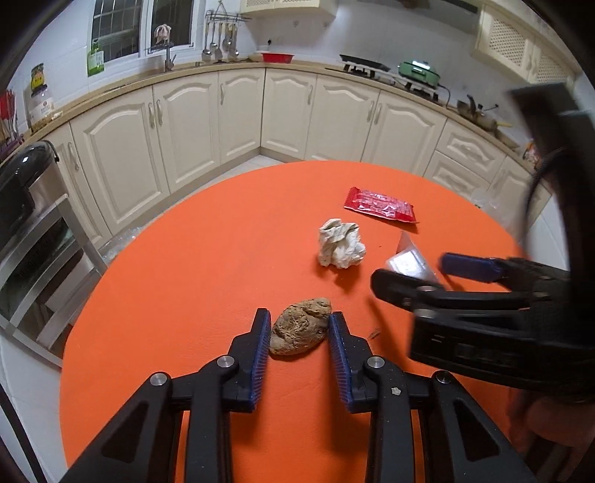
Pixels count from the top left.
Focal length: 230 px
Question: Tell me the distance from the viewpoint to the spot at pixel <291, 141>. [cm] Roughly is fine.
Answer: 159 cm

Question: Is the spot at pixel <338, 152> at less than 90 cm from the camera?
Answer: No

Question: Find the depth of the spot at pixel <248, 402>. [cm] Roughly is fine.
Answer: 7 cm

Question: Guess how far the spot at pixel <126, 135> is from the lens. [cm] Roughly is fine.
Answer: 78 cm

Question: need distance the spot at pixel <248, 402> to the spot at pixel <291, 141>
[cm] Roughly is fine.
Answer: 178 cm

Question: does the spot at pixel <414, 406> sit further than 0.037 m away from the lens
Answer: Yes

